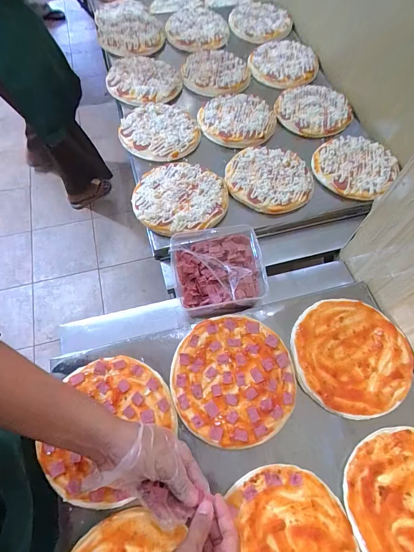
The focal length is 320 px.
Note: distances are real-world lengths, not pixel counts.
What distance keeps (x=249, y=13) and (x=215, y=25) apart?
168 mm

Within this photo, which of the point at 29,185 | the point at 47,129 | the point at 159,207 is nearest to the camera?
the point at 159,207

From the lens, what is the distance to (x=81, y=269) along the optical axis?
1.485 metres

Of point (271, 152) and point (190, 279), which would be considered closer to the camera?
point (190, 279)

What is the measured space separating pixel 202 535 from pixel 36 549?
0.323 metres

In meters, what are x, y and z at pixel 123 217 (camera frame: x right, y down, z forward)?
(-0.460, -0.320, 1.737)

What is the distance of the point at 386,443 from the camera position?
48.6 cm

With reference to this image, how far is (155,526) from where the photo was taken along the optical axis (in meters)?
0.434

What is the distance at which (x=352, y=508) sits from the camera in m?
0.455

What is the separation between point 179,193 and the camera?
26.83 inches

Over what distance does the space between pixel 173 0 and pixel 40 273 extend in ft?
4.341

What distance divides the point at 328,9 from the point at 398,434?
1162mm

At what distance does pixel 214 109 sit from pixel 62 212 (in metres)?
1.176

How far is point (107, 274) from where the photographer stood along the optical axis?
151.3cm

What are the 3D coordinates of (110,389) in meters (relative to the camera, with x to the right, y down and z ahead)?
(-0.154, 0.180, 0.503)

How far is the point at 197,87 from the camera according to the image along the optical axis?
0.904m

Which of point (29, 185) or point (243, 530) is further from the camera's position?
point (29, 185)

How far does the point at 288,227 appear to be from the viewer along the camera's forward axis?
702 millimetres

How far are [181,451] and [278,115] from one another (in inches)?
32.21

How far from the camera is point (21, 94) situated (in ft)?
3.608

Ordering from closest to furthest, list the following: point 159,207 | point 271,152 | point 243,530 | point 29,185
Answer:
point 243,530
point 159,207
point 271,152
point 29,185

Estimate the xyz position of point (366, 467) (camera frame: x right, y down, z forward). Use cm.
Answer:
(24.0, 28.7, 47.4)
